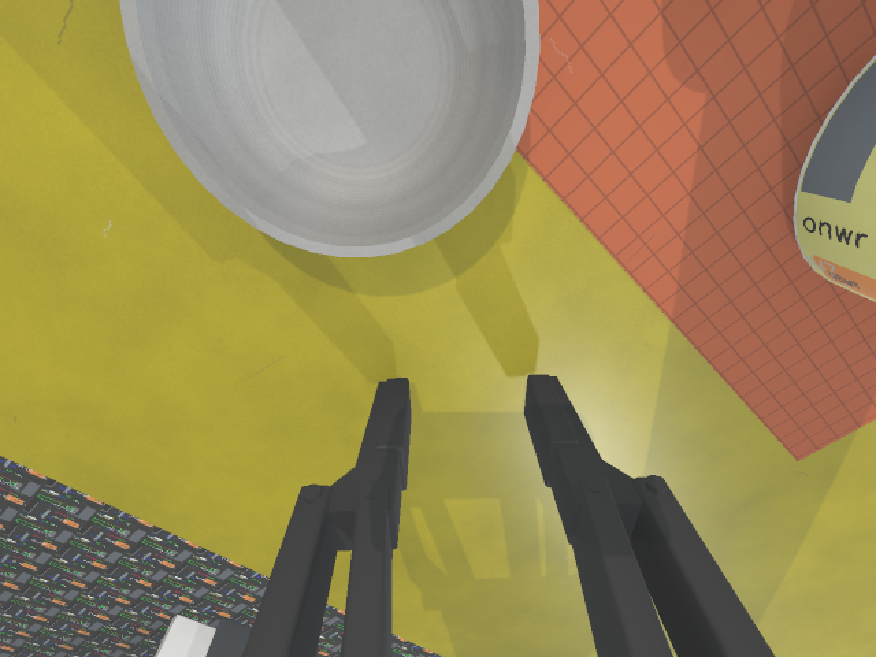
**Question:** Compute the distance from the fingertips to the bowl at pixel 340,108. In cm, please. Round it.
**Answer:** The bowl is located 10 cm from the end effector's fingertips.

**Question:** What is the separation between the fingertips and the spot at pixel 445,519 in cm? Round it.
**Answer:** The straight-line distance between the gripper tips and the spot at pixel 445,519 is 8 cm.

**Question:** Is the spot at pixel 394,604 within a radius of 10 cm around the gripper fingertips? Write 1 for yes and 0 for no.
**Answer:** 0

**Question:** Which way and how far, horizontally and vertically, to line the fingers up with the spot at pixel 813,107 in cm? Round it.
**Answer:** To face the spot at pixel 813,107 head-on, the hand should translate 9 cm to the right and 9 cm up.

